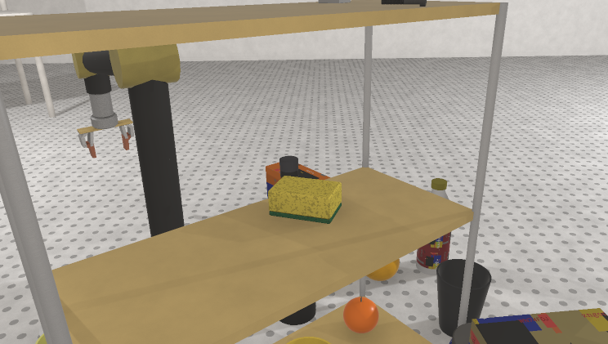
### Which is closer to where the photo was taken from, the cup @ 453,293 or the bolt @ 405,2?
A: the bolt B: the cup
A

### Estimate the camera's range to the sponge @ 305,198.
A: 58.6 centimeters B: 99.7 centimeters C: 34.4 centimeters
A

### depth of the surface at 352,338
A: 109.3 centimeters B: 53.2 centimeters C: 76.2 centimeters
C

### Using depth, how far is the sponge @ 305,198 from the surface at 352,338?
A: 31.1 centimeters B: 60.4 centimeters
A

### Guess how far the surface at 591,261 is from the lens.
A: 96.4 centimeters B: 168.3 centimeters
A

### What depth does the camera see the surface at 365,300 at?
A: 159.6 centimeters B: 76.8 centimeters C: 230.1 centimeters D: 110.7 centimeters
B

